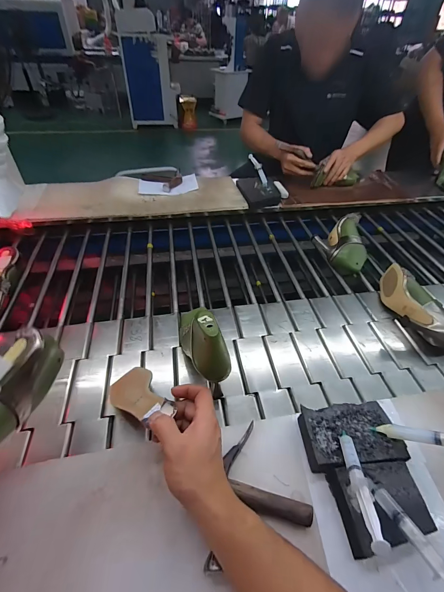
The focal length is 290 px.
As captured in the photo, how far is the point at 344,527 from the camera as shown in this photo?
1.207ft

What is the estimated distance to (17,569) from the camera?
338 mm

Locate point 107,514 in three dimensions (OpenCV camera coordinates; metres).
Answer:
(-0.142, 0.272, 0.372)

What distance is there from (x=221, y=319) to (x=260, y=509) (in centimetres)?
37.0

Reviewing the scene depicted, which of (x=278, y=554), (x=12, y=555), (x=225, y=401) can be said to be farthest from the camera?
(x=225, y=401)

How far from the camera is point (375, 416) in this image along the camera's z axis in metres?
0.434

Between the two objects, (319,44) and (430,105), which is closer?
(319,44)

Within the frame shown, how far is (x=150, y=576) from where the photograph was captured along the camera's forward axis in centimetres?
33.6

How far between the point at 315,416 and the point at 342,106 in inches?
47.30

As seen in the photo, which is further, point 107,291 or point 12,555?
point 107,291

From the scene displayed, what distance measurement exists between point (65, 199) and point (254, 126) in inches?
30.70

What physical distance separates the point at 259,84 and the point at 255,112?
0.100 metres

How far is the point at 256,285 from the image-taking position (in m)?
1.081

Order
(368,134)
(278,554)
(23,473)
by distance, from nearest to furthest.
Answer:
(278,554), (23,473), (368,134)

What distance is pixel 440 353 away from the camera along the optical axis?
2.135 ft

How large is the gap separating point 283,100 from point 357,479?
1.318 metres

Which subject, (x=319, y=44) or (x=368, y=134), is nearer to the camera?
(x=319, y=44)

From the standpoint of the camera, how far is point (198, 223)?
979 mm

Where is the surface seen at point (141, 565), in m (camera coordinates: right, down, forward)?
(-0.092, 0.308, 0.343)

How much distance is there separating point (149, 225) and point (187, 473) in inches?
32.20

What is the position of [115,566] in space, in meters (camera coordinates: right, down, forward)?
(-0.122, 0.308, 0.342)

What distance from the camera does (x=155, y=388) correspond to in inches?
21.96

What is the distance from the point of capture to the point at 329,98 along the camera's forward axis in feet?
3.555
